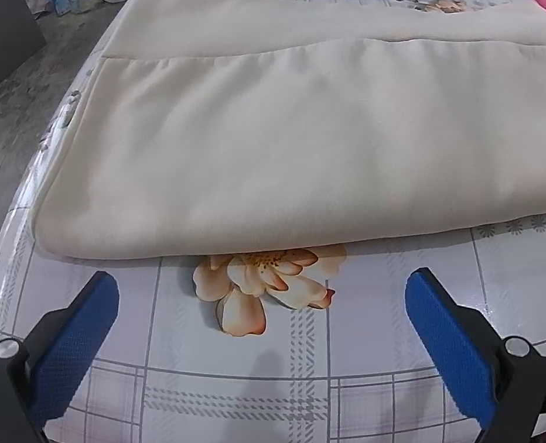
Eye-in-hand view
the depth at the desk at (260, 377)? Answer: 177 millimetres
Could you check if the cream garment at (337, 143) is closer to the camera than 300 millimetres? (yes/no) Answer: Yes
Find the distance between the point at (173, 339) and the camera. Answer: 189 millimetres
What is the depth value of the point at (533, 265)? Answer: 195 millimetres
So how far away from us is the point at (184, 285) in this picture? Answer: 204 millimetres
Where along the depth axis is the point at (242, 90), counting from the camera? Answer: 227 millimetres
